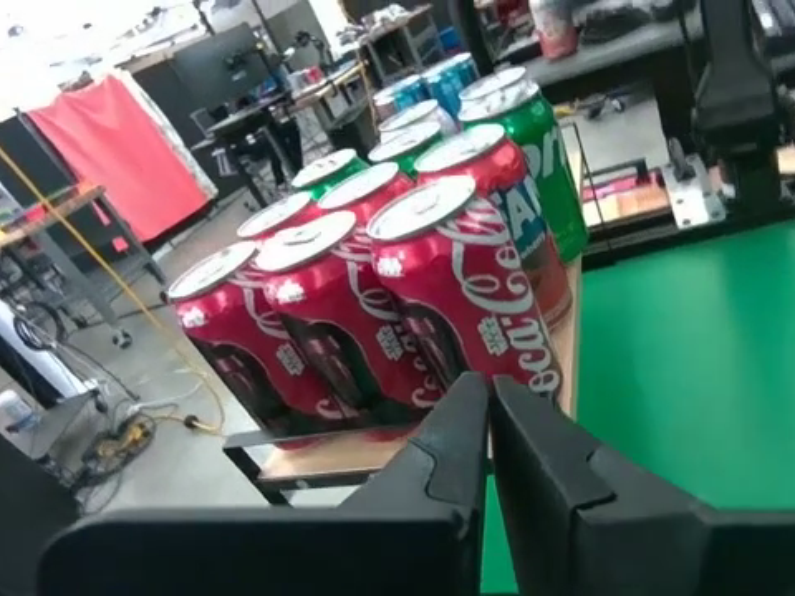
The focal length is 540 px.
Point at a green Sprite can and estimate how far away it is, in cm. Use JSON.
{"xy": [322, 168], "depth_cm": 40.0}
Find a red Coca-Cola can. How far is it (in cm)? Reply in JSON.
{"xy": [229, 322], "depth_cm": 28.0}
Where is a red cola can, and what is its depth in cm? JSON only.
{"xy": [446, 257], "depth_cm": 22.3}
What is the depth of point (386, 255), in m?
0.232
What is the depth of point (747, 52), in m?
0.498
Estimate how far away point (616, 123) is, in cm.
313.1
